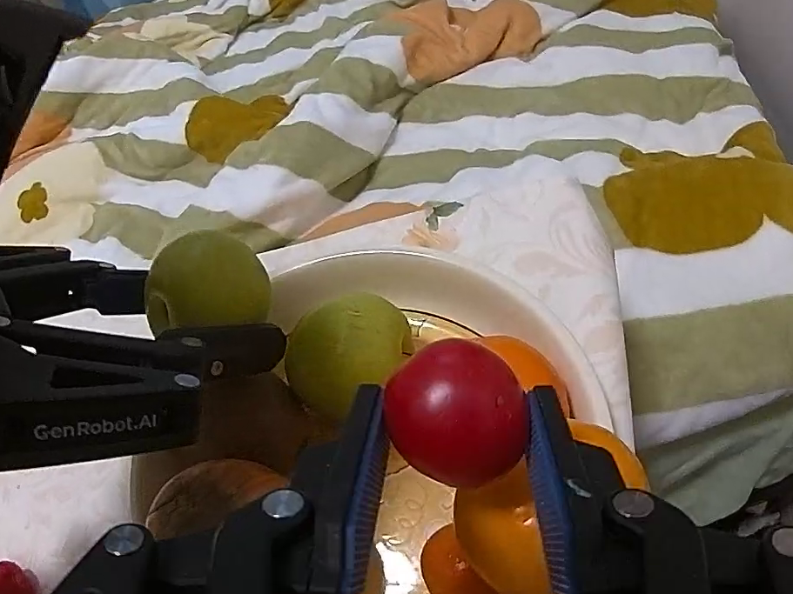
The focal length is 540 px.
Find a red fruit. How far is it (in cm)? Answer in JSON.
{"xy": [453, 403], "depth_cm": 10.2}
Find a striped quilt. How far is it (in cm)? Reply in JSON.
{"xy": [299, 69], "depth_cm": 75.3}
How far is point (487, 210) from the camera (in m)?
0.293
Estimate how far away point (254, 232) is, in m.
0.518
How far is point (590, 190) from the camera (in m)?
0.465
